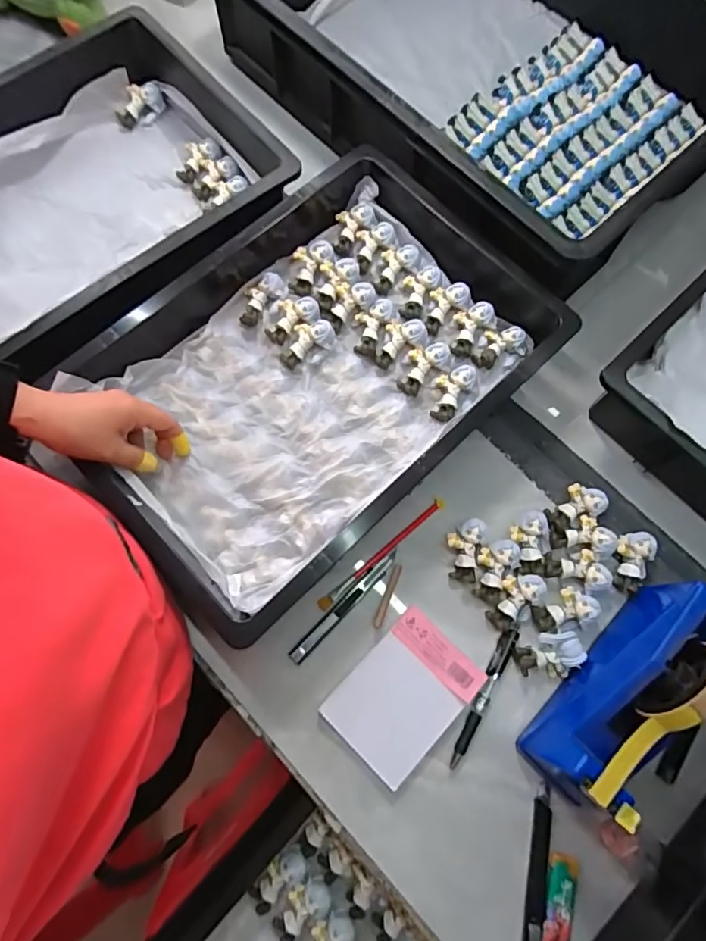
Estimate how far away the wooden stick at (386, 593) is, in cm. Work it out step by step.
Edges: (399, 564), (375, 629)
True span across the view ~ 6.7 cm
Span in pixels = sqrt((399 - 375)**2 + (629 - 564)**2) = 69 px
Focal length ~ 530 px
Distance = focal length * true span / span in pixels = 530 * 6.7 / 69 = 51.5 cm
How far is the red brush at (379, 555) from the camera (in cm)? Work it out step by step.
Edges: (319, 608), (441, 502)
True span across the view ~ 16.2 cm
Span in pixels = sqrt((441 - 319)**2 + (608 - 502)**2) = 162 px
Distance = focal length * true span / span in pixels = 530 * 16.2 / 162 = 53.0 cm
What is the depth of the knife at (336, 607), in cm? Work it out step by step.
Edges: (395, 550), (290, 659)
True span across the view ~ 14.6 cm
Span in pixels = sqrt((395 - 290)**2 + (659 - 550)**2) = 151 px
Distance = focal length * true span / span in pixels = 530 * 14.6 / 151 = 51.2 cm
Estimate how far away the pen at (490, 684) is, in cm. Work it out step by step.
Edges: (522, 606), (452, 769)
True span across the view ~ 16.8 cm
Span in pixels = sqrt((522 - 452)**2 + (769 - 606)**2) = 177 px
Distance = focal length * true span / span in pixels = 530 * 16.8 / 177 = 50.3 cm
